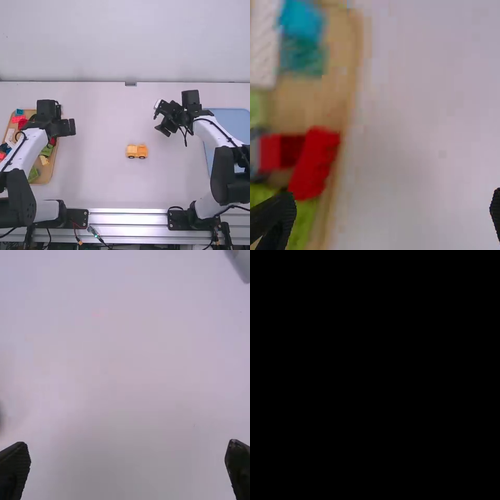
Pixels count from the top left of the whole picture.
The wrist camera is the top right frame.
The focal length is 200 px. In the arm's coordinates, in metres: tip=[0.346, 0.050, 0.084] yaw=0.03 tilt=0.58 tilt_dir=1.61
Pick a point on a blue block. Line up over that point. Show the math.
Blue block: at (301, 21)
Spot straight below the gripper: (394, 174)
Gap right in the image ≈ -0.090 m
Gap up in the image ≈ 0.151 m
Image right, in the arm's axes = (cos(yaw), sin(yaw)) = (cos(0.03), sin(0.03)) = (1.000, 0.030)
Image up, in the arm's axes = (-sin(yaw), cos(yaw)) = (-0.030, 1.000)
Move = gap right × image right + gap up × image up = -0.090 × (1.000, 0.030) + 0.151 × (-0.030, 1.000) = (-0.095, 0.148) m
Goal = tip + move = (0.346, 0.050) + (-0.095, 0.148) = (0.251, 0.198) m
Length of the move = √((-0.095)² + 0.148²) = 0.176 m
Lined up to begin with (within 0.02 m)? 0.176 ≥ 0.02, so no
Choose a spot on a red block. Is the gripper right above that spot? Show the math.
Red block: at (314, 164)
Spot straight below the gripper: (394, 174)
Gap right in the image ≈ -0.071 m
Gap up in the image ≈ 0.012 m
Image right, in the arm's axes = (cos(yaw), sin(yaw)) = (cos(0.03), sin(0.03)) = (1.000, 0.030)
Image up, in the arm's axes = (-sin(yaw), cos(yaw)) = (-0.030, 1.000)
Move = gap right × image right + gap up × image up = -0.071 × (1.000, 0.030) + 0.012 × (-0.030, 1.000) = (-0.071, 0.010) m
Goal = tip + move = (0.346, 0.050) + (-0.071, 0.010) = (0.275, 0.060) m
Length of the move = √((-0.071)² + 0.010²) = 0.072 m
Lined up (within 0.02 m)? 0.072 ≥ 0.02, so no
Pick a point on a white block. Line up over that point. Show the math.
White block: at (261, 44)
Spot straight below the gripper: (394, 174)
Gap right in the image ≈ -0.132 m
Gap up in the image ≈ 0.131 m
Image right, in the arm's axes = (cos(yaw), sin(yaw)) = (cos(0.03), sin(0.03)) = (1.000, 0.030)
Image up, in the arm's axes = (-sin(yaw), cos(yaw)) = (-0.030, 1.000)
Move = gap right × image right + gap up × image up = -0.132 × (1.000, 0.030) + 0.131 × (-0.030, 1.000) = (-0.136, 0.127) m
Goal = tip + move = (0.346, 0.050) + (-0.136, 0.127) = (0.210, 0.177) m
Length of the move = √((-0.136)² + 0.127²) = 0.186 m
Lined up to begin with (within 0.02 m)? 0.186 ≥ 0.02, so no
